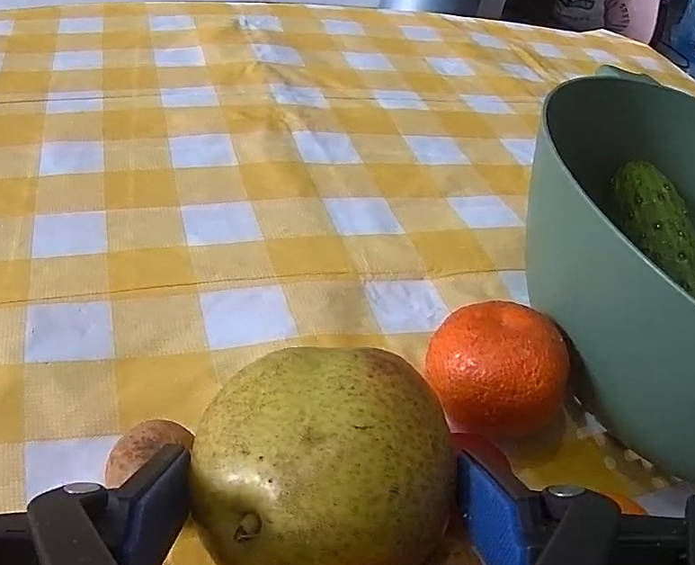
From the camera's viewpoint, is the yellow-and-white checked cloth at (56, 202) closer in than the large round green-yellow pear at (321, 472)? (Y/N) N
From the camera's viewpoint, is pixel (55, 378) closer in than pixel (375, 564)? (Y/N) N
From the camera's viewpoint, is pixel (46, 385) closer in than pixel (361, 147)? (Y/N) Y
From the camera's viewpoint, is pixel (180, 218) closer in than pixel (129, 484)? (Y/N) N
